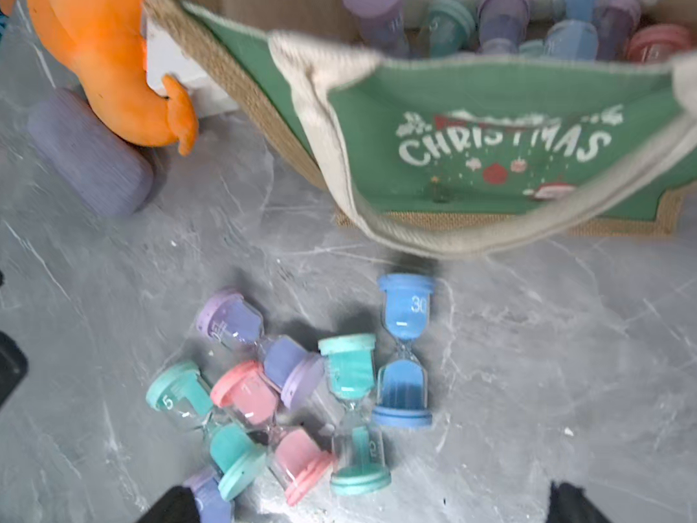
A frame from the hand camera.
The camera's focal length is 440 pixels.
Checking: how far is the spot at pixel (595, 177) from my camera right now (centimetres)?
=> 19.5 centimetres.
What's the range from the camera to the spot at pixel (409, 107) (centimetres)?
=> 16.6 centimetres.
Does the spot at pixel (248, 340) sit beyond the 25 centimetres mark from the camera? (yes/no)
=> Yes.
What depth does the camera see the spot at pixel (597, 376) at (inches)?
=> 12.1 inches.
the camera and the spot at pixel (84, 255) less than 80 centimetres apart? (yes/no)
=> Yes.
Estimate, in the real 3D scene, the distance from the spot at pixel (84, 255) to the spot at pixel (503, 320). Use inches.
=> 15.7 inches.
